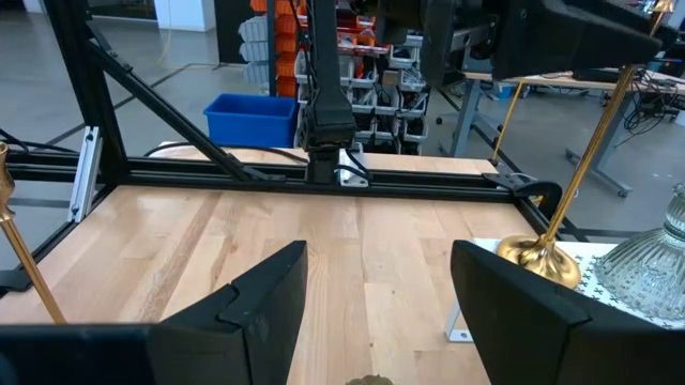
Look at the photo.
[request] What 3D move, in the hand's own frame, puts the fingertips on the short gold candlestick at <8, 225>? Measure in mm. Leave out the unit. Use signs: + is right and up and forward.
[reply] [-220, -37, 98]
